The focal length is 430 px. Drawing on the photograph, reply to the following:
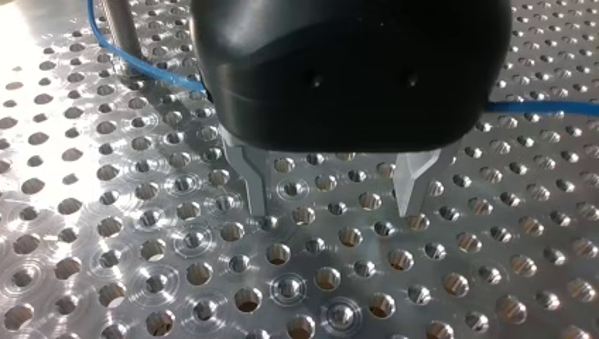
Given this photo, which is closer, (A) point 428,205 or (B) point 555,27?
(A) point 428,205

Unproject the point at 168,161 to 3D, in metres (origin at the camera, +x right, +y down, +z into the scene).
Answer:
(-0.058, -0.009, 0.185)

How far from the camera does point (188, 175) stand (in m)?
0.180

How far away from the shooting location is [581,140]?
8.07 inches

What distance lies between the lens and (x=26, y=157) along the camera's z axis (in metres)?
0.183

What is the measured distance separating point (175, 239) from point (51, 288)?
0.140 ft

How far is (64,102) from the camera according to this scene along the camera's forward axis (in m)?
0.207

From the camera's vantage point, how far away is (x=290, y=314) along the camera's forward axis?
0.466ft

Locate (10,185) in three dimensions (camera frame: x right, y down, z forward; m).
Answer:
(-0.118, 0.001, 0.172)

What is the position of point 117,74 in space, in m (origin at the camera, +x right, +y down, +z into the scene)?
(-0.096, -0.056, 0.222)

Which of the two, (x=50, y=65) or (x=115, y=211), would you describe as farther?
(x=50, y=65)

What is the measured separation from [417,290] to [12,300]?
0.136m

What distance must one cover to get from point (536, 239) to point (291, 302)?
0.322 ft

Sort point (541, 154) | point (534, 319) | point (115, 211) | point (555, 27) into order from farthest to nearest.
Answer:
point (555, 27), point (541, 154), point (115, 211), point (534, 319)

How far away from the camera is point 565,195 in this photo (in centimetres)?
18.2

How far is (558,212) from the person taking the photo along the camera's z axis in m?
0.176

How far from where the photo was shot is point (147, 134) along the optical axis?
19.5 cm

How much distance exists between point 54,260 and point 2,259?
0.72 inches

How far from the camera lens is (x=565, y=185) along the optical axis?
0.615 ft

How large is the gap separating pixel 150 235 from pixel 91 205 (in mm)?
29

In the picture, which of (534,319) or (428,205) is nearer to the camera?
(534,319)

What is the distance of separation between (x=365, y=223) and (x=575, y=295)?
0.077 m

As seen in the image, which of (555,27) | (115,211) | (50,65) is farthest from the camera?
(555,27)
